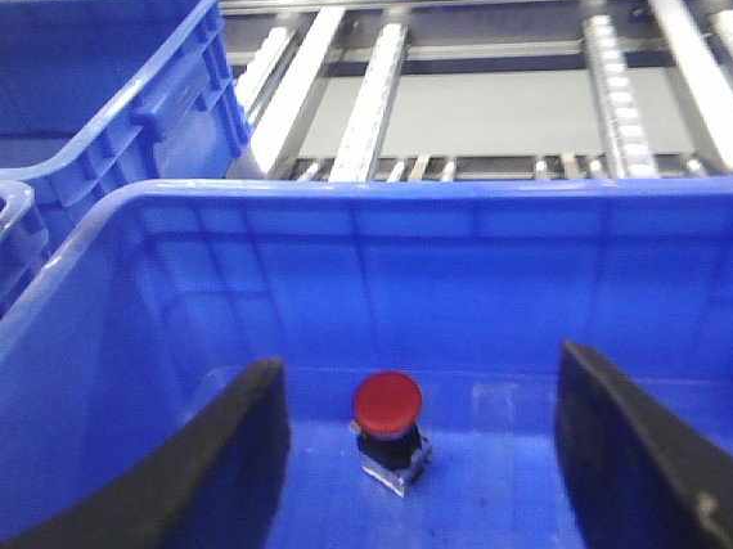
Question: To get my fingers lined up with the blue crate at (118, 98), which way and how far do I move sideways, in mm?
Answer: Left: 203 mm

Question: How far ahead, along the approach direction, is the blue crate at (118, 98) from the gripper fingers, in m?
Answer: 0.351 m

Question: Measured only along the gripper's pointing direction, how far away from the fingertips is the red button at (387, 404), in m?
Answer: 0.181 m

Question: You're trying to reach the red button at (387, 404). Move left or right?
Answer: Left

